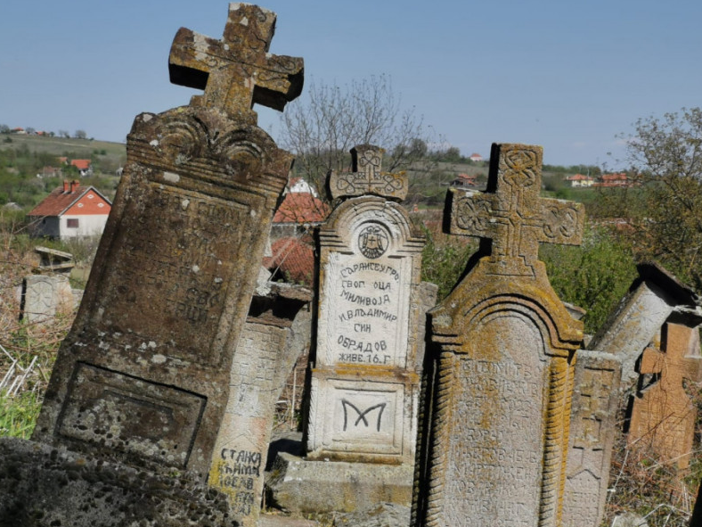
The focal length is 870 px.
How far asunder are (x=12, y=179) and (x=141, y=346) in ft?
220

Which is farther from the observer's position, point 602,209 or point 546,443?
point 602,209

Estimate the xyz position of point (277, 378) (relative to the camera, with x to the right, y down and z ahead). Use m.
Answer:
(-0.55, 0.87, 6.60)

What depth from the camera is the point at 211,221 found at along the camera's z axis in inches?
175

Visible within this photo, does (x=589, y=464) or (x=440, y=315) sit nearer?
(x=440, y=315)

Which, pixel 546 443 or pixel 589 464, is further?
pixel 589 464

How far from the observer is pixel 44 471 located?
11.6 feet

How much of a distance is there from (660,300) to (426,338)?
13.6ft

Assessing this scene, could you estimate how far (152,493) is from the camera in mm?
3651

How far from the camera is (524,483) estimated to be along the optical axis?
4950 mm

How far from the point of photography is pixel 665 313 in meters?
8.27

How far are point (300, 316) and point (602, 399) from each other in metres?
4.23

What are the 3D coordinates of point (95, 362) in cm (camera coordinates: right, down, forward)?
(-126, 49, 432)

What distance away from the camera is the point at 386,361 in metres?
8.22

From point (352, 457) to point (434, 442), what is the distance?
10.5 feet

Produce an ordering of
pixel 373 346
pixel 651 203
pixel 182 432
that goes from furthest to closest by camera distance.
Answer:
1. pixel 651 203
2. pixel 373 346
3. pixel 182 432

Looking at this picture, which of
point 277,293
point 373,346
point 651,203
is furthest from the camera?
point 651,203

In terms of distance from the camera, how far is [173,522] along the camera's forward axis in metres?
3.65

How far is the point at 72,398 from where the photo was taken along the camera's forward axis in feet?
14.1

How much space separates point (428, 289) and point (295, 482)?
2.85 meters

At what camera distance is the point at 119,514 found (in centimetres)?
357

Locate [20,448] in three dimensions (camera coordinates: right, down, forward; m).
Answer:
(-1.35, 0.76, 3.59)

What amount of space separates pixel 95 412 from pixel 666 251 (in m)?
23.6
